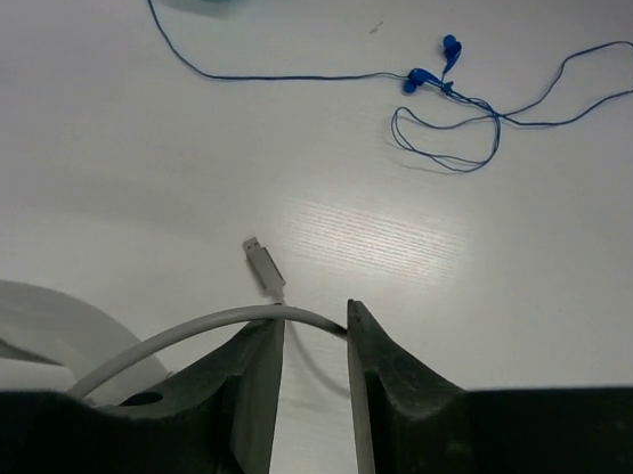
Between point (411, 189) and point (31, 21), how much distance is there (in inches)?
13.97

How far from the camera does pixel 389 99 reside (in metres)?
0.41

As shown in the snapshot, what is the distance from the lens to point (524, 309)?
0.38m

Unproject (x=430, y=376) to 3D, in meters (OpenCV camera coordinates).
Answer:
(0.022, 0.027, 0.085)

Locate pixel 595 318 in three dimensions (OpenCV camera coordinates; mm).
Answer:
(248, 72, 386)

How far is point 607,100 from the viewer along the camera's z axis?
1.429 feet

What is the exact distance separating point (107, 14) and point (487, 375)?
45.0 cm

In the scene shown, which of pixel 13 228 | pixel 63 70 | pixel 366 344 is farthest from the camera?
pixel 63 70

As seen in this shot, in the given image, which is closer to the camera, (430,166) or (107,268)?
(107,268)

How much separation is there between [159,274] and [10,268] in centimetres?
11.1

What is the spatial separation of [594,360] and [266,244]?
301 millimetres

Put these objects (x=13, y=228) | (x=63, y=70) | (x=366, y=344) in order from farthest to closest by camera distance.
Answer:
1. (x=63, y=70)
2. (x=13, y=228)
3. (x=366, y=344)

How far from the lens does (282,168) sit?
38.9cm

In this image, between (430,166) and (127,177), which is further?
(430,166)

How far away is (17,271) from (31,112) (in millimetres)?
132

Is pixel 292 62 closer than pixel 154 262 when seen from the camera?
No

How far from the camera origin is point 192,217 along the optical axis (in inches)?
14.66

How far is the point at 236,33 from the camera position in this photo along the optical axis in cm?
41.1

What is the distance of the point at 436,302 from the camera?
376 millimetres

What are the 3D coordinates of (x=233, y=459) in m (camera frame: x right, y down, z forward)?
(-0.014, 0.037, 0.074)

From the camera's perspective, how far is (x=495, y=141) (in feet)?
1.36

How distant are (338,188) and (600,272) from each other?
25.0cm

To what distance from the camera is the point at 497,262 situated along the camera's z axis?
389 millimetres
